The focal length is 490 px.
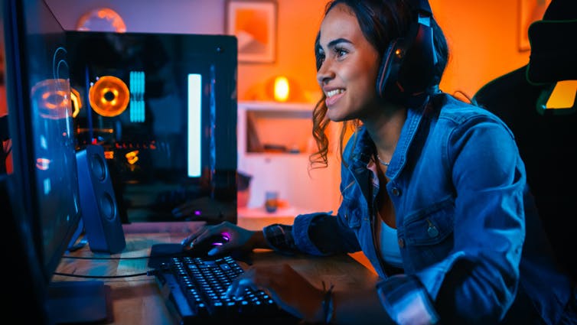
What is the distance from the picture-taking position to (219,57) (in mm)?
1304

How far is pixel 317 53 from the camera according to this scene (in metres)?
1.12

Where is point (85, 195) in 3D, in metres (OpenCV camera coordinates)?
(-0.44, 0.07, 1.05)

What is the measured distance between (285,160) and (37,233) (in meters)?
2.96

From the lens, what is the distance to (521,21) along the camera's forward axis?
352cm

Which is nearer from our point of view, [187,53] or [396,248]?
[396,248]

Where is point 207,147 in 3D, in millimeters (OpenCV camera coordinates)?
(-220, -39, 1311)

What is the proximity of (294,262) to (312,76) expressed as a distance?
117 inches

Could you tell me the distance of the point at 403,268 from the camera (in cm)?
98

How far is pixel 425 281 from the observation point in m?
0.64

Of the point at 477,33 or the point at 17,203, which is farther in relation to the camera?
the point at 477,33

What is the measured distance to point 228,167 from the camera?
1317mm

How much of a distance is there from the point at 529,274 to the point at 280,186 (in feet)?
8.65

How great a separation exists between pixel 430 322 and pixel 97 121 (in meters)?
0.97

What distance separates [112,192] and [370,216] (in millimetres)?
594

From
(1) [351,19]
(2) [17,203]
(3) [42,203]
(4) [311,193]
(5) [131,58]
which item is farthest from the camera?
(4) [311,193]

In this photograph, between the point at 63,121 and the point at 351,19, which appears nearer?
the point at 63,121

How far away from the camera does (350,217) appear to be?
109cm

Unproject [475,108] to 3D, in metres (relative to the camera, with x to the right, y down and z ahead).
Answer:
(0.33, -0.10, 0.85)

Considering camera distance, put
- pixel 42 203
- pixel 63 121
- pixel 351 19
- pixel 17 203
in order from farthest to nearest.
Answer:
1. pixel 351 19
2. pixel 63 121
3. pixel 42 203
4. pixel 17 203

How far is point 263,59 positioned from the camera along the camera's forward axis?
3.79m

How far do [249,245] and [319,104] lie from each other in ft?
1.42

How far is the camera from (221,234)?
42.3 inches
